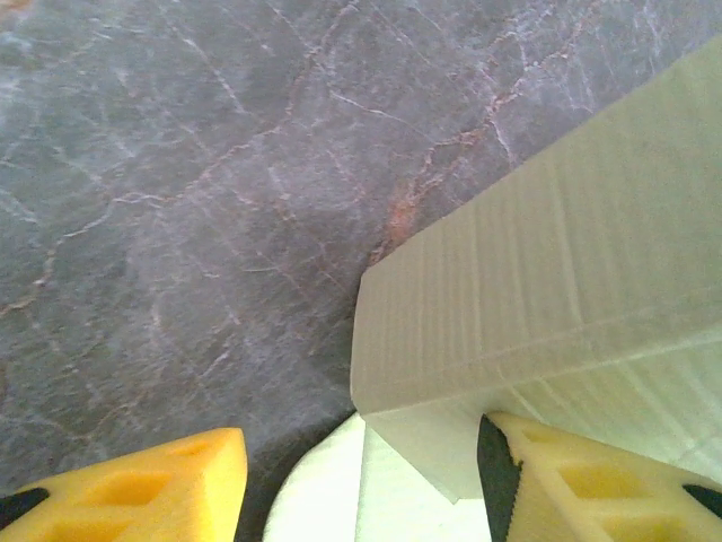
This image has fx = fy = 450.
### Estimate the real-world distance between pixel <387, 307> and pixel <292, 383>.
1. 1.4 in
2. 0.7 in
1

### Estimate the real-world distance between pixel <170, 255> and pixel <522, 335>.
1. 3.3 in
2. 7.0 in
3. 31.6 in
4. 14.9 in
1

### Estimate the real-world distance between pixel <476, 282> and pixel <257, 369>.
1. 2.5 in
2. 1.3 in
1

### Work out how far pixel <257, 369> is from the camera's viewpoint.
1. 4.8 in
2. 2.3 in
1

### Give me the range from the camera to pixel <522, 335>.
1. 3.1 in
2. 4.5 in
1

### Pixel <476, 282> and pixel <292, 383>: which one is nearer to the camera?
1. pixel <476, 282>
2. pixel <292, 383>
1

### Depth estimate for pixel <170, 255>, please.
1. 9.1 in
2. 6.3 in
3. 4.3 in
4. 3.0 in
3

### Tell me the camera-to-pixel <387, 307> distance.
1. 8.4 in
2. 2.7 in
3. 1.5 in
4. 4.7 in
4

